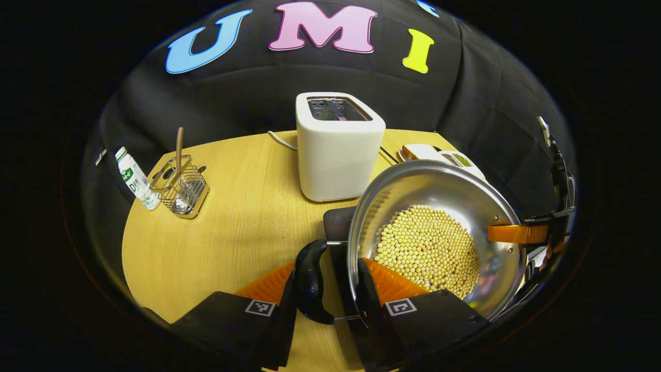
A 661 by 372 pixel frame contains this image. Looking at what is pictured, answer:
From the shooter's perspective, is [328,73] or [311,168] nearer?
[311,168]

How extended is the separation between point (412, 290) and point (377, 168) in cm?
32.0

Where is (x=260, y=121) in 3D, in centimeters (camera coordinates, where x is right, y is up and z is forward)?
(-26.2, 29.2, 53.7)

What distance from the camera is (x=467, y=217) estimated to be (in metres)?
0.205

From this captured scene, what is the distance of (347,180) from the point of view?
0.861 feet

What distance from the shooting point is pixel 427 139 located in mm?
526

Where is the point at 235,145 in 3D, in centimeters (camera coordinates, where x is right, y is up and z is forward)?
(-30.4, 16.3, 45.6)

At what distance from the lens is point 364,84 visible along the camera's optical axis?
1.665 feet

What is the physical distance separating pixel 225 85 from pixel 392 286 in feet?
2.255

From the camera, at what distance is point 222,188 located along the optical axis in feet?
1.065

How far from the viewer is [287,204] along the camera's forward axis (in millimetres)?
311

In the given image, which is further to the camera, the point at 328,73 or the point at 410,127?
the point at 410,127

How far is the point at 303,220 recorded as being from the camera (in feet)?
0.950

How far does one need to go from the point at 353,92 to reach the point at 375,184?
0.557 metres

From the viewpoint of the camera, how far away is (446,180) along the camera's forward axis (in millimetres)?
204

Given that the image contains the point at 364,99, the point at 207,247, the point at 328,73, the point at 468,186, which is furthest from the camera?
the point at 364,99

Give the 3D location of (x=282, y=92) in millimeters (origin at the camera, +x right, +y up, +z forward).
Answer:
(-166, 388, 473)

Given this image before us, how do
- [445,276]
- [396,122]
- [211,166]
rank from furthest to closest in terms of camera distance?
[396,122], [211,166], [445,276]

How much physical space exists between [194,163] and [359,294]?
55.5cm

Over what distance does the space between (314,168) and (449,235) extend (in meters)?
0.235

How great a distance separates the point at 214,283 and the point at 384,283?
0.876 feet

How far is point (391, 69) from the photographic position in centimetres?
45.7
